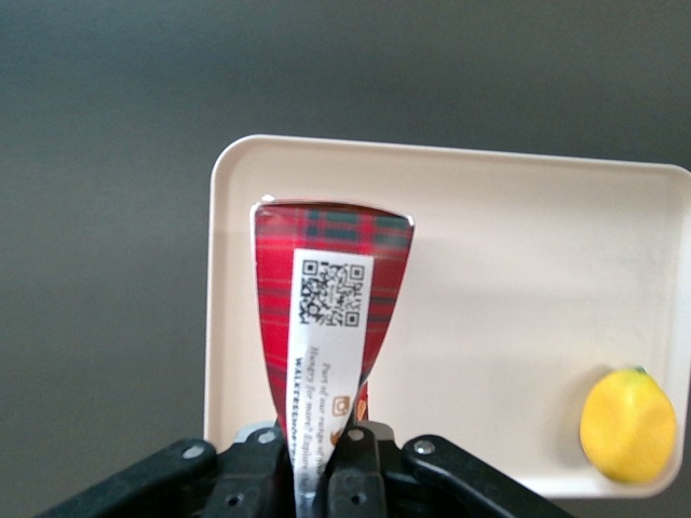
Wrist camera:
Operator: From the camera's point of view, is the surface at (387, 324) or the tray near (486, 205) farther away? Format: JSON
Robot: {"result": "tray near (486, 205)"}
